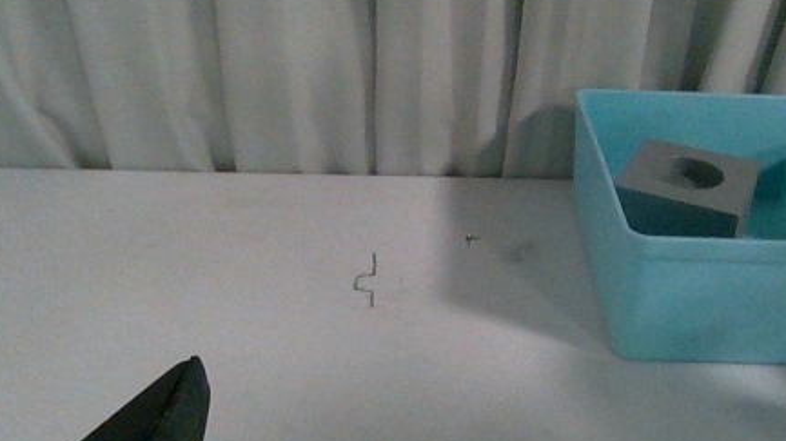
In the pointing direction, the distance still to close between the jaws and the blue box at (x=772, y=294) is 27.9 centimeters.
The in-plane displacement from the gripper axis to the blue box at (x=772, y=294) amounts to 20.5 centimeters to the right and 19.2 centimeters down.
